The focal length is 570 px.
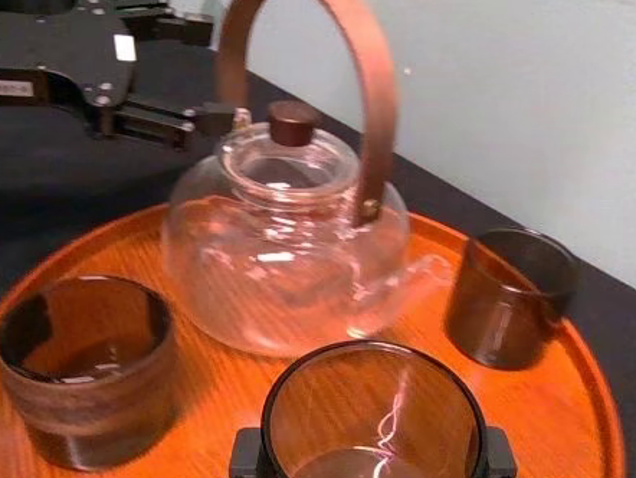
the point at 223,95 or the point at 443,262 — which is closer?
the point at 223,95

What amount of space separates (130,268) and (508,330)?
0.240m

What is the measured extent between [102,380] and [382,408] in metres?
0.106

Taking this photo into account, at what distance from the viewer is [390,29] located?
0.562m

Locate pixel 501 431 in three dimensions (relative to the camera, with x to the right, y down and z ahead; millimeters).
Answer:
(56, 59, 168)

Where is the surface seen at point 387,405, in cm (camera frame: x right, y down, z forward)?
(2.5, 6.0, 19.9)

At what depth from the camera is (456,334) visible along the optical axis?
337 millimetres

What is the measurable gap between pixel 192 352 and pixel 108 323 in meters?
0.055

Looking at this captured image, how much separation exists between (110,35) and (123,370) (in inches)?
7.68

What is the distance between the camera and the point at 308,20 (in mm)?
652

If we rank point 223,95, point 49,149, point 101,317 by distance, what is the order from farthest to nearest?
point 49,149, point 223,95, point 101,317

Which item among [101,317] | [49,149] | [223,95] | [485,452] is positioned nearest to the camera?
[485,452]

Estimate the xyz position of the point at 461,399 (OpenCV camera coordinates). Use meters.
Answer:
(0.046, 0.052, 0.177)

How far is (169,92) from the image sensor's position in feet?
2.172

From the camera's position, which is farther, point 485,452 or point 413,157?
point 413,157

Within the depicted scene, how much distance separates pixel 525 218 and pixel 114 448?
39.0 cm

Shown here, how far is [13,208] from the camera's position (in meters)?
0.430

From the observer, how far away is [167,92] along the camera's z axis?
2.170 ft

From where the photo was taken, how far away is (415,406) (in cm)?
19.4

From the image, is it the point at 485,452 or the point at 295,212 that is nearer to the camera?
the point at 485,452

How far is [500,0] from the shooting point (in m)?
0.465

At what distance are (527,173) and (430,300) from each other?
0.181 m

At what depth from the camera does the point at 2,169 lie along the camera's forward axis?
476 mm
